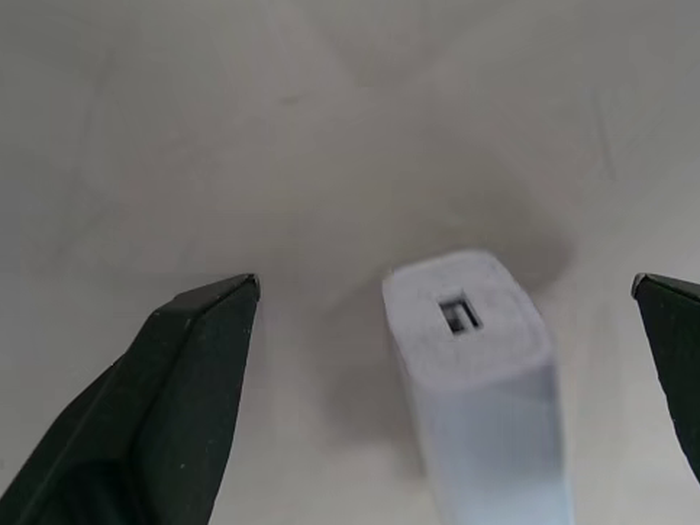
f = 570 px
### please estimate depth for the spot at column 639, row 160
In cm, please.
9.8 cm

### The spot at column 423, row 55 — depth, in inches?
3.5 in

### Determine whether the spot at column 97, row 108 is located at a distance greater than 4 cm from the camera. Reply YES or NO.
YES

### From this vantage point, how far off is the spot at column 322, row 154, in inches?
3.7 in

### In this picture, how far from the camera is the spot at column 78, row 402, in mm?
67 mm

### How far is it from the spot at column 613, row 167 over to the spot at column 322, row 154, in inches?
2.0 in

